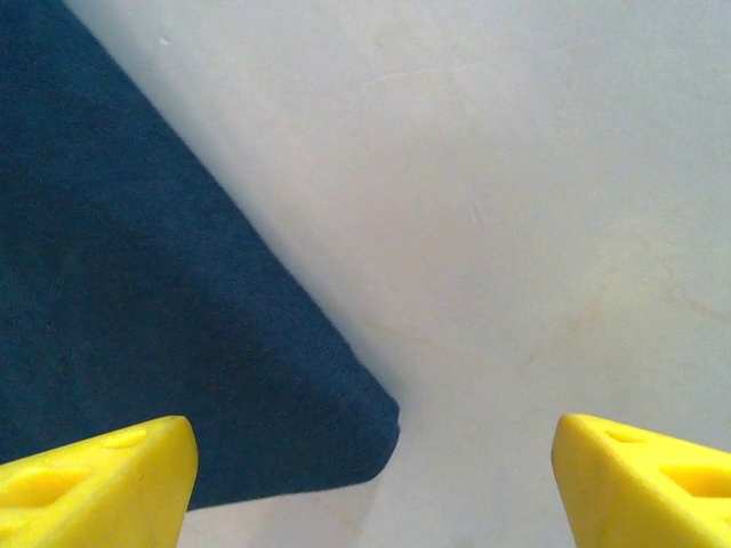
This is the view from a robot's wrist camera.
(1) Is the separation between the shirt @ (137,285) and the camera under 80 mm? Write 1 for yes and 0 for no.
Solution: 0
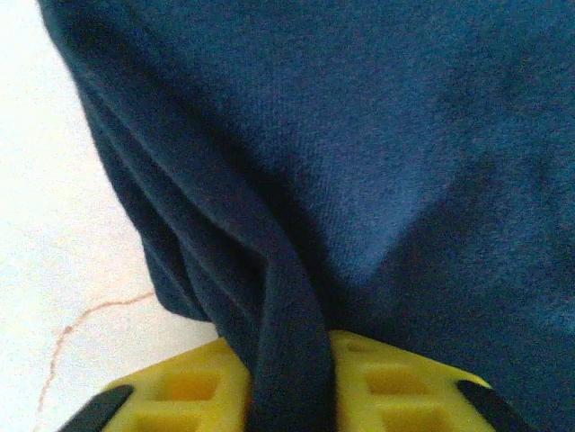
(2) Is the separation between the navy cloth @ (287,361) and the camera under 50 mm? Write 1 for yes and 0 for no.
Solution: 0
